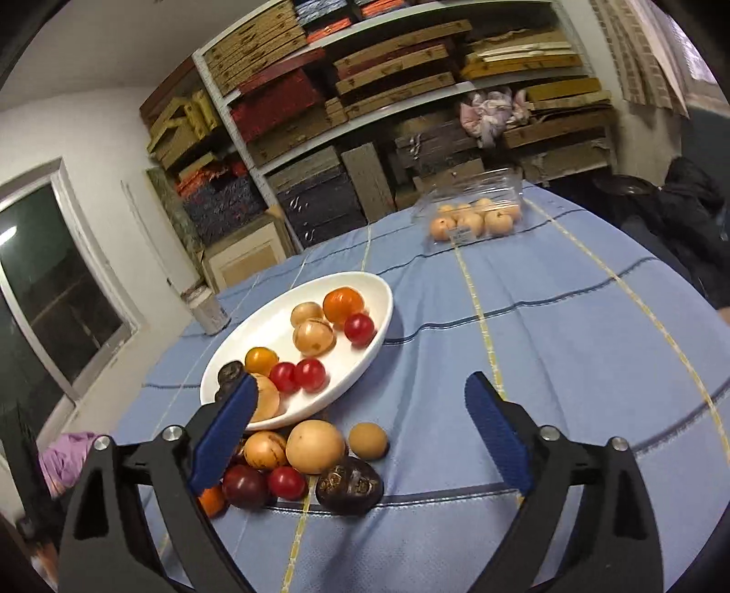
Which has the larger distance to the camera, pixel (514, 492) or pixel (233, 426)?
pixel (514, 492)

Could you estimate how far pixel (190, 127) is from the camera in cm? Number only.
120.6

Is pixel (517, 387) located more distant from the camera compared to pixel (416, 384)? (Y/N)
N.

